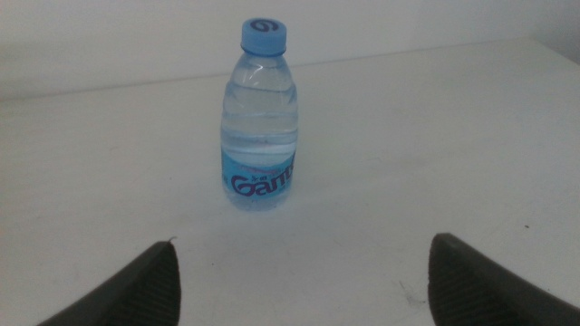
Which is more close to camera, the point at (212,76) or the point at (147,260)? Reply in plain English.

The point at (147,260), I think.

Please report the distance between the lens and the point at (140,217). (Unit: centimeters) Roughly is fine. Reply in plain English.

About 36 cm from the camera.

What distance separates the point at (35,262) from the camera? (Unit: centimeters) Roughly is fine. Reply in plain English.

32 cm.

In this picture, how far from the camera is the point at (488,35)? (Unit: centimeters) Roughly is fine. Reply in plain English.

Maybe 71 cm.

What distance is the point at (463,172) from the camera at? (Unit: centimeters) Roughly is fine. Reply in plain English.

Roughly 44 cm from the viewpoint.

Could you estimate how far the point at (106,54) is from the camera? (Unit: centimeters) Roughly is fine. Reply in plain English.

Somewhere near 48 cm.

